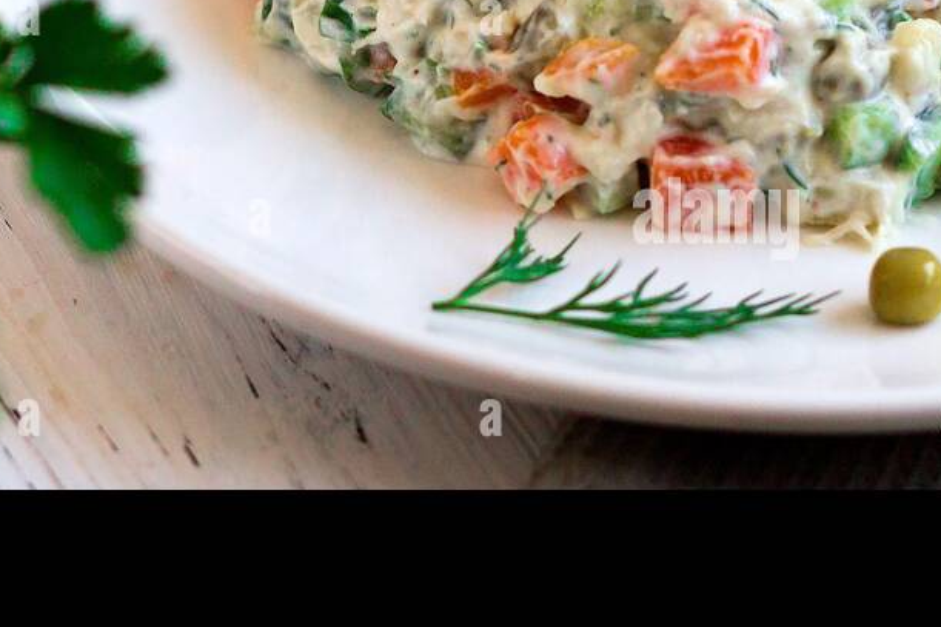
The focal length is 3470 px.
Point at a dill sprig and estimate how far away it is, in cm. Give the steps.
Location: (619, 307)
Edge pixels: (435, 302), (815, 311)
Apparent size = sqrt((815 - 435)^2 + (311 - 302)^2) = 380 px
True size: about 4.4 cm
Distance from the camera = focal length * true size / apparent size = 3470 * 4.4 / 380 = 40.2 cm
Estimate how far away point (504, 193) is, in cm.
42.3
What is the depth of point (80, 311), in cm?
43.6
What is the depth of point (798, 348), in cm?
39.7
